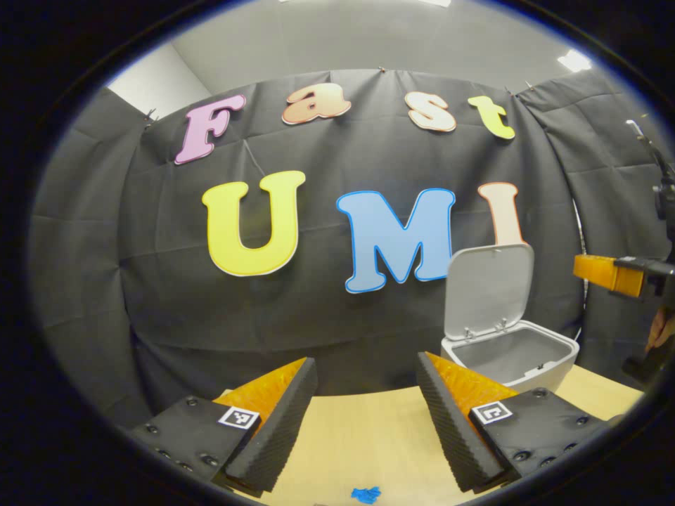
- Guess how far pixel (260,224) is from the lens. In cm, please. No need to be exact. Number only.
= 67
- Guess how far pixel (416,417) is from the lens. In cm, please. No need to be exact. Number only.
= 41
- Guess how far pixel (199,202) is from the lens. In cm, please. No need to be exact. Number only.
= 66
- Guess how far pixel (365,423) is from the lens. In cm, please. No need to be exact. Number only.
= 43
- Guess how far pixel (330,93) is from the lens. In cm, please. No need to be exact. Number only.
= 69
